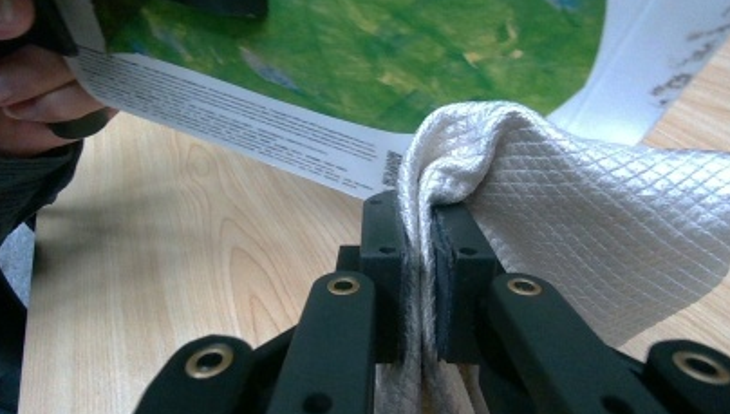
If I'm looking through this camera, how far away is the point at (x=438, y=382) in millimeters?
83 mm
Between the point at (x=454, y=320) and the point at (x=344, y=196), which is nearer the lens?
The point at (x=454, y=320)
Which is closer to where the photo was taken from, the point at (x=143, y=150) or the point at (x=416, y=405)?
The point at (x=416, y=405)
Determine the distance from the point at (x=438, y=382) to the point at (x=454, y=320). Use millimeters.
16 mm
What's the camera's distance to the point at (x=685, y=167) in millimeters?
81 mm
